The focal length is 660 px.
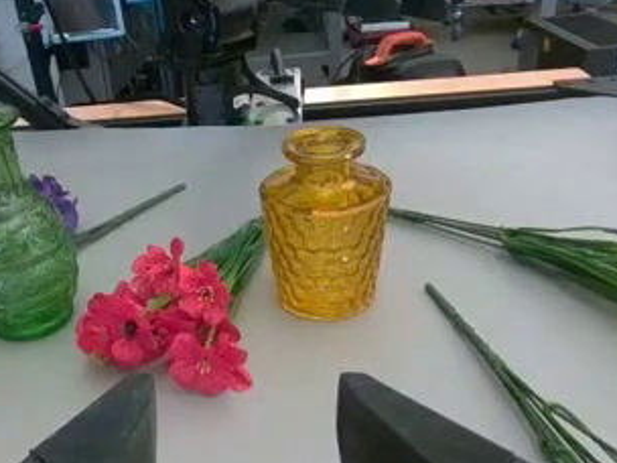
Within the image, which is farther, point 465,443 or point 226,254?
point 226,254

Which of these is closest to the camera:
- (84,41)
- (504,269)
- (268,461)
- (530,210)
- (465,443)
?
(465,443)

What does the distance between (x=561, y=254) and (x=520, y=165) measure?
16.5 cm

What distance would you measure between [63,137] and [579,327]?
484 millimetres

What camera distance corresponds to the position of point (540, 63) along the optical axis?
7.516 feet

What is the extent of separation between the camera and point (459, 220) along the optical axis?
0.48 m

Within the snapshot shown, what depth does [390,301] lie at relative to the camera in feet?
1.35

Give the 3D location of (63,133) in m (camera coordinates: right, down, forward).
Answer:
(-0.245, -0.100, 0.637)

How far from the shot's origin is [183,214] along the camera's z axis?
1.713 feet

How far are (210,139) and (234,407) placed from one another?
36.5 cm

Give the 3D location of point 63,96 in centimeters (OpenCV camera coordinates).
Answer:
(-103.2, -57.3, 269.0)

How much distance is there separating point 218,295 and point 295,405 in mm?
70

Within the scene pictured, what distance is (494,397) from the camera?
338mm

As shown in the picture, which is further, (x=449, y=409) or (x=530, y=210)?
(x=530, y=210)

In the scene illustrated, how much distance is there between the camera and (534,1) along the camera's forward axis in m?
3.10

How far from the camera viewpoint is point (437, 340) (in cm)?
37.7

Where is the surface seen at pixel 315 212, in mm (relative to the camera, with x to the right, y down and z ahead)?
(2, -10, 360)

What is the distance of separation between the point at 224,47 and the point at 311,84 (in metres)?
0.25

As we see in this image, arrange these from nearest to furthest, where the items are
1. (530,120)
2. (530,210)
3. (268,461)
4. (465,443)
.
(465,443) → (268,461) → (530,210) → (530,120)

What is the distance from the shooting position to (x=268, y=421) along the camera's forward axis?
12.63 inches

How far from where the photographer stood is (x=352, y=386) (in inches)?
4.02

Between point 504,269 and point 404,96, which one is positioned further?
point 404,96

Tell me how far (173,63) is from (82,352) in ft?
1.02
